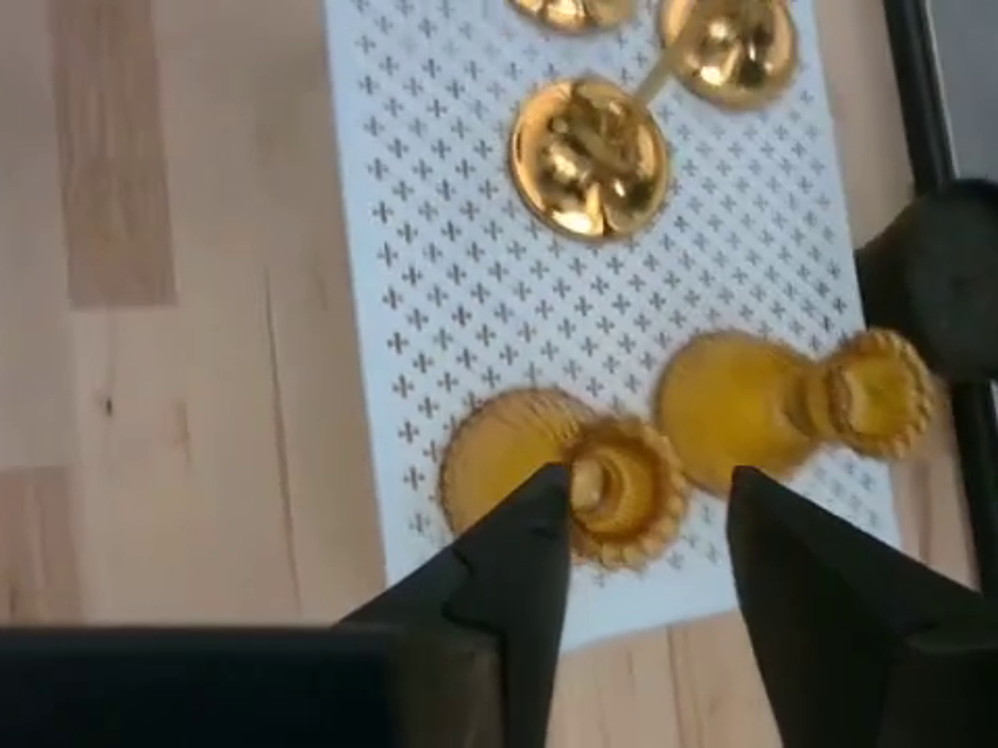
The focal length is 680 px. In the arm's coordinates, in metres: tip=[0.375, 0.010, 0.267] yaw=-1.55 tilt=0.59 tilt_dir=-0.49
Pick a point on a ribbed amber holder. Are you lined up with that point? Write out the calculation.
Ribbed amber holder: pixel (533, 426)
Going straight down, the gripper lands at: (450, 481)
Error right in the picture ≈ 0.009 m
Error up in the picture ≈ 0.019 m
Picture right, in the arm's axes = (cos(yaw), sin(yaw)) = (cos(-1.55), sin(-1.55)) = (0.021, -1.000)
Picture up, in the arm's axes = (-sin(yaw), cos(yaw)) = (1.000, 0.021)
Move = error right · picture right + error up · picture up = 0.009 · (0.021, -1.000) + 0.019 · (1.000, 0.021) = (0.019, -0.009) m
New position = tip + move = (0.375, 0.010) + (0.019, -0.009) = (0.394, 0.001) m
Length of the move = √(0.019² + (-0.009)²) = 0.021 m
Lined up (within 0.02 m)? 0.021 ≥ 0.02, so no
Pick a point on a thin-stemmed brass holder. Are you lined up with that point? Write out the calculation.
Thin-stemmed brass holder: pixel (741, 59)
Going straight down, the gripper lands at: (450, 481)
Error right in the picture ≈ 0.099 m
Error up in the picture ≈ 0.178 m
Picture right, in the arm's axes = (cos(yaw), sin(yaw)) = (cos(-1.55), sin(-1.55)) = (0.021, -1.000)
Picture up, in the arm's axes = (-sin(yaw), cos(yaw)) = (1.000, 0.021)
Move = error right · picture right + error up · picture up = 0.099 · (0.021, -1.000) + 0.178 · (1.000, 0.021) = (0.180, -0.095) m
New position = tip + move = (0.375, 0.010) + (0.180, -0.095) = (0.555, -0.085) m
Length of the move = √(0.180² + (-0.095)²) = 0.204 m
Lined up (within 0.02 m)? 0.204 ≥ 0.02, so no
